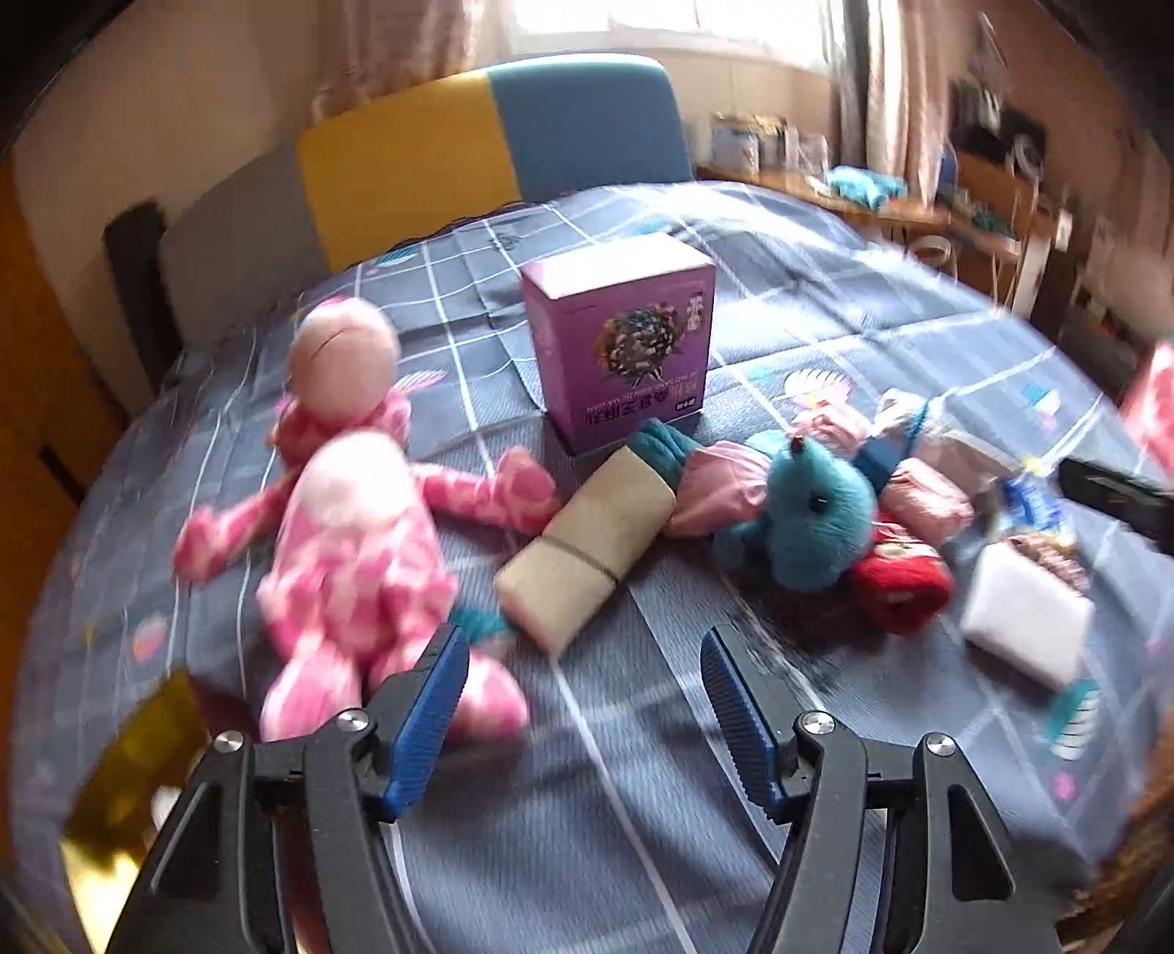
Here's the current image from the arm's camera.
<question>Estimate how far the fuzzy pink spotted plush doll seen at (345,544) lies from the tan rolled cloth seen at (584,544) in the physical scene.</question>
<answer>0.110 m</answer>
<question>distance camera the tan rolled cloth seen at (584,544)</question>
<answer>0.216 m</answer>
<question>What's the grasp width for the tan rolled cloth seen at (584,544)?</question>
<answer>0.046 m</answer>
